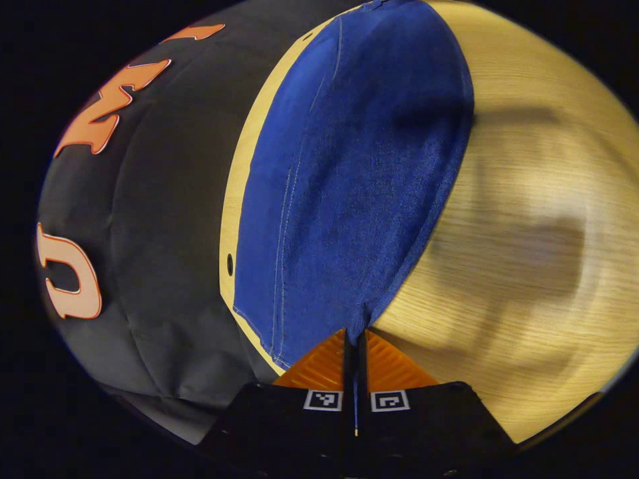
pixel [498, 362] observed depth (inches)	2.9
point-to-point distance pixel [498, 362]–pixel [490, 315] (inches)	1.6
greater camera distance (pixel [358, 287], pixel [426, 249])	pixel [358, 287]
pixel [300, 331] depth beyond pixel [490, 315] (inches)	5.5
